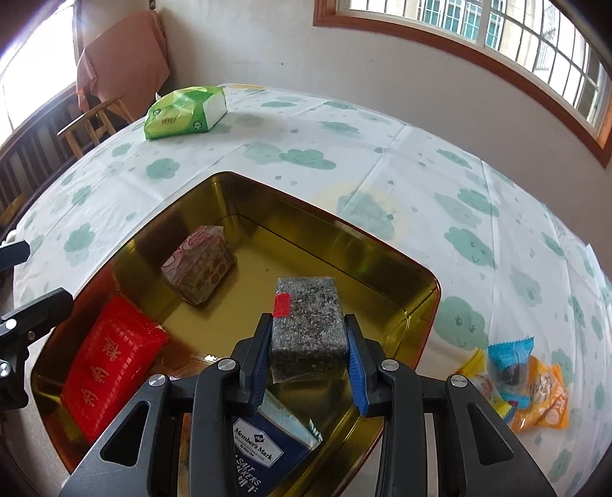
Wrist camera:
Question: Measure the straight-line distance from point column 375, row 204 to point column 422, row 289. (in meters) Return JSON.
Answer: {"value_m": 0.120}

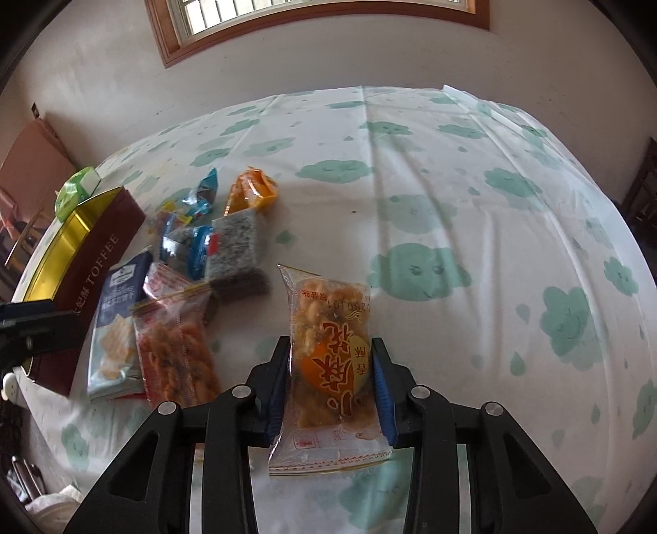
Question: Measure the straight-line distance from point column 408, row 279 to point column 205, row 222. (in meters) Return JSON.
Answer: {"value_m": 0.179}

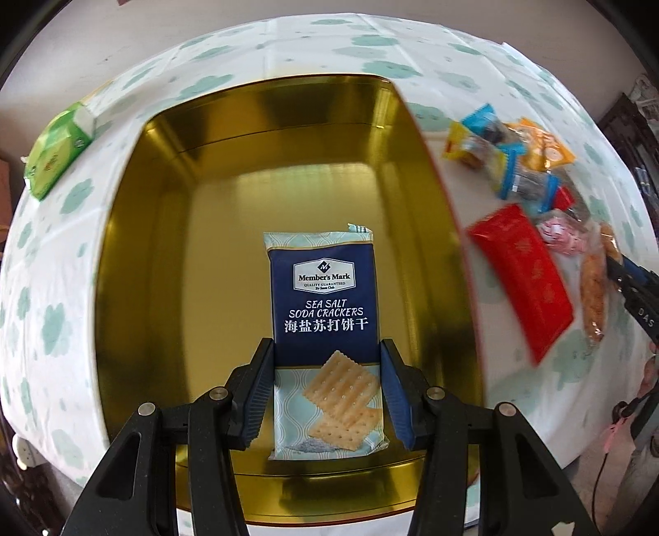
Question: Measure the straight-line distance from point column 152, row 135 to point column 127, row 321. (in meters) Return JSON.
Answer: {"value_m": 0.128}

